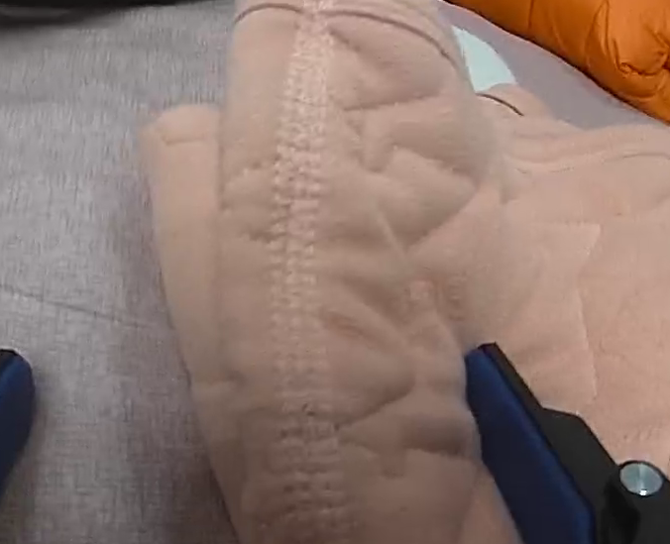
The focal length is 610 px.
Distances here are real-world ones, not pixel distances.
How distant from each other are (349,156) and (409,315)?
0.098 ft

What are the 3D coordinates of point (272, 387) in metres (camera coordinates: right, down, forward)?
(-0.009, 0.018, 0.091)

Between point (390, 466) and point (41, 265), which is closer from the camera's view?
point (390, 466)

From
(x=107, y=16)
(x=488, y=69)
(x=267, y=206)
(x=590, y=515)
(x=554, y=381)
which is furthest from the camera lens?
(x=488, y=69)

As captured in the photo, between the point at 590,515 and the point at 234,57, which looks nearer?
the point at 590,515

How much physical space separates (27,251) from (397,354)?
0.092m

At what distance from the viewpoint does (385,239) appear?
0.106 meters

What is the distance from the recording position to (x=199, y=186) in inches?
5.13

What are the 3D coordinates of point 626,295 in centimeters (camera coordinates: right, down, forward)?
(7.1, 0.8, 13.7)

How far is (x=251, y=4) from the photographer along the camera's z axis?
4.53 inches

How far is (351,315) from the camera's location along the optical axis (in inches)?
3.86

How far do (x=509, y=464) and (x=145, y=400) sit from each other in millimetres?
76

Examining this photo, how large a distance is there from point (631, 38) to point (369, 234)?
32.5 centimetres

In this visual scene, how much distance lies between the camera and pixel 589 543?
0.074m

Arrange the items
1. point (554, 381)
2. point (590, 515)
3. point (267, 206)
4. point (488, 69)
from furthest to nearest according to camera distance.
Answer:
point (488, 69) → point (554, 381) → point (267, 206) → point (590, 515)

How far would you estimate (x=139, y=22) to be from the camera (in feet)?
0.657

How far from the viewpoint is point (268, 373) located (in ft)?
0.301

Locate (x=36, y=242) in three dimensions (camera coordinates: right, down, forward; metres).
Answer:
(-0.072, -0.006, 0.136)

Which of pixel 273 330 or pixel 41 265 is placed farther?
pixel 41 265

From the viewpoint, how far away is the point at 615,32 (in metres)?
0.334

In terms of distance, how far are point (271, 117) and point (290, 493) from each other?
62 millimetres

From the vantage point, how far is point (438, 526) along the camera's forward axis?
0.092m

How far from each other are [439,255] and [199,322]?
4.8 centimetres
